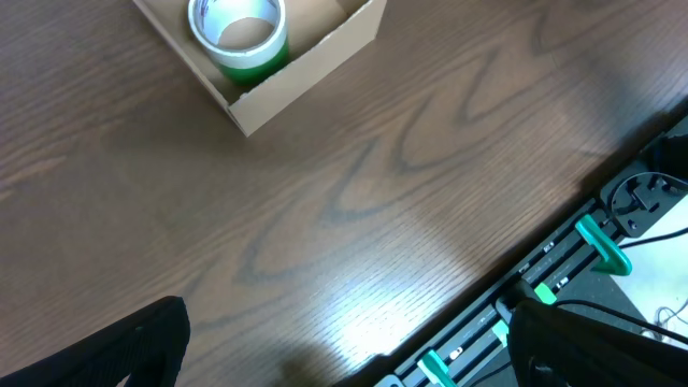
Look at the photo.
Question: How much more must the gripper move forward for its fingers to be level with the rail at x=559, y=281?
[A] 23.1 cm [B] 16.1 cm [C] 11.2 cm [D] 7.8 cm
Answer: [A] 23.1 cm

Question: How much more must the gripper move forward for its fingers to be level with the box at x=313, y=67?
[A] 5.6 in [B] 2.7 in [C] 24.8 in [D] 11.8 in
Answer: [D] 11.8 in

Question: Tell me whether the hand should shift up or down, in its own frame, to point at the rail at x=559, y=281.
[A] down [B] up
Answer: [A] down

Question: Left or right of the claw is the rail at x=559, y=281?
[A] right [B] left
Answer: [A] right

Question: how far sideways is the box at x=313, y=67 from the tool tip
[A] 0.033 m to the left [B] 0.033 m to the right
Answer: [A] 0.033 m to the left

